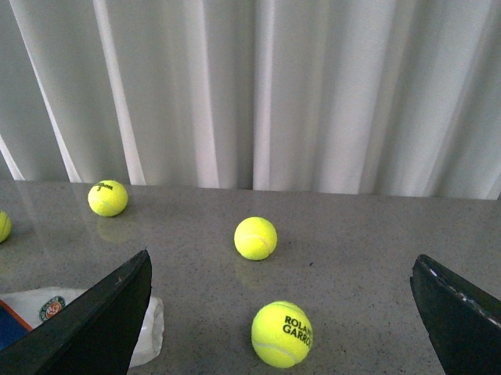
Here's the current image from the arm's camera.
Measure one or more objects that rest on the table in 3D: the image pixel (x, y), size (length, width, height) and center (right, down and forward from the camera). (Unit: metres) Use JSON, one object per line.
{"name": "yellow tennis ball", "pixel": [282, 334], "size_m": [0.058, 0.056, 0.067], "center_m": [0.033, 0.171, 0.336]}

